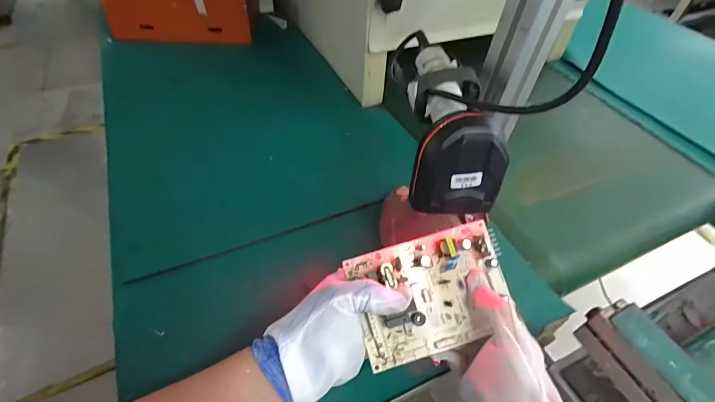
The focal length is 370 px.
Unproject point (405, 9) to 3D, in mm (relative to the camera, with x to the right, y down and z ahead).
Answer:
(73, -290, 568)

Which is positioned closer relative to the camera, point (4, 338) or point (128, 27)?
point (128, 27)

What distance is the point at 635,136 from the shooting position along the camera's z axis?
643 mm

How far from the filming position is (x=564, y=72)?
753 millimetres

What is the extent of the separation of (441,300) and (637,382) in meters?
0.230

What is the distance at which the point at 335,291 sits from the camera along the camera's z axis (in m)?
0.299

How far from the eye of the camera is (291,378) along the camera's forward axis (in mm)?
279

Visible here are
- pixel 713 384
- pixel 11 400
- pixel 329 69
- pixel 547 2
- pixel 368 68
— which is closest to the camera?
pixel 547 2

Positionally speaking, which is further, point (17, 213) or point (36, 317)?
point (17, 213)

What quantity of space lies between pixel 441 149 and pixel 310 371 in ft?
0.653

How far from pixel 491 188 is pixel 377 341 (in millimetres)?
165

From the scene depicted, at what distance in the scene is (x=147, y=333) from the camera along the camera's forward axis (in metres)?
0.368

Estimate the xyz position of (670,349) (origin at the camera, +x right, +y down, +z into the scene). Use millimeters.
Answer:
(308, 147, 370)

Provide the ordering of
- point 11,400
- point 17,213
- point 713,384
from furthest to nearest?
point 17,213 → point 11,400 → point 713,384

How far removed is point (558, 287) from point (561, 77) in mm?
485

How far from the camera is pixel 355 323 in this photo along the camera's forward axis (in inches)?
11.82

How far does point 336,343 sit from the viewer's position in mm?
293

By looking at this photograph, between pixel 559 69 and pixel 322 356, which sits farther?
pixel 559 69

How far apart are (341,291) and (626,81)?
828mm

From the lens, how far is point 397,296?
1.024 feet

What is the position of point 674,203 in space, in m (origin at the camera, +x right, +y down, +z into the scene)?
(0.461, 0.003, 0.548)

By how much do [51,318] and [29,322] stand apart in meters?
0.052

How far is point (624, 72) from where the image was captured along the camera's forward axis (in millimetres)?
804
